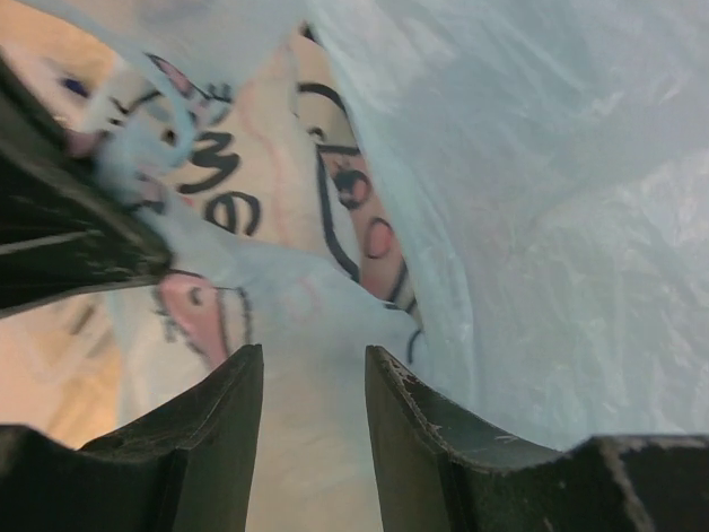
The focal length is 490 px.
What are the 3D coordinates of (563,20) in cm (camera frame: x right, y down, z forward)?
(9.4, -11.0, 22.9)

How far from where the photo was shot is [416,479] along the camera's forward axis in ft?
0.246

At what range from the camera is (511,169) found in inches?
9.35

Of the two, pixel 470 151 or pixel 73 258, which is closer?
pixel 73 258

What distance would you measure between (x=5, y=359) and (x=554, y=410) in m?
0.361

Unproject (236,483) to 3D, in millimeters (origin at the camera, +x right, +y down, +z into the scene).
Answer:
(-25, 46, 101)

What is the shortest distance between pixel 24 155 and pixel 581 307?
8.52 inches

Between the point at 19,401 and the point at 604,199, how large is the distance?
384 millimetres

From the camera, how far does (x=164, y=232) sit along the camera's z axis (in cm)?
16.5

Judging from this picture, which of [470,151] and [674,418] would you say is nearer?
[674,418]

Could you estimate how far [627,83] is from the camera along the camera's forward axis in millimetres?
220

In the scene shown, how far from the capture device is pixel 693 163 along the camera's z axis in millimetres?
211

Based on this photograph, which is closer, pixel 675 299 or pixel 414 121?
pixel 675 299

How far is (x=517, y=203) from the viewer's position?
23.6 cm

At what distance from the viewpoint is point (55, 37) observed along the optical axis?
33.3cm

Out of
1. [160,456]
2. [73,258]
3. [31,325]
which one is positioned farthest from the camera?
[31,325]

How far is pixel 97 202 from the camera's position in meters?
0.126

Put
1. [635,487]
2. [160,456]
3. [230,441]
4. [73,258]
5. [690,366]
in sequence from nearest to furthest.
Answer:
[635,487], [160,456], [230,441], [73,258], [690,366]

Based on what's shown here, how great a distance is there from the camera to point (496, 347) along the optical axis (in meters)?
0.232

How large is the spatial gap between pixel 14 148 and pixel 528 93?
212 mm

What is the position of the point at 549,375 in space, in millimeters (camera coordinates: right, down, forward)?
(87, 50, 227)

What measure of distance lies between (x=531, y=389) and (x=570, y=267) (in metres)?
0.058

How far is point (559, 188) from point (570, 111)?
0.034 metres
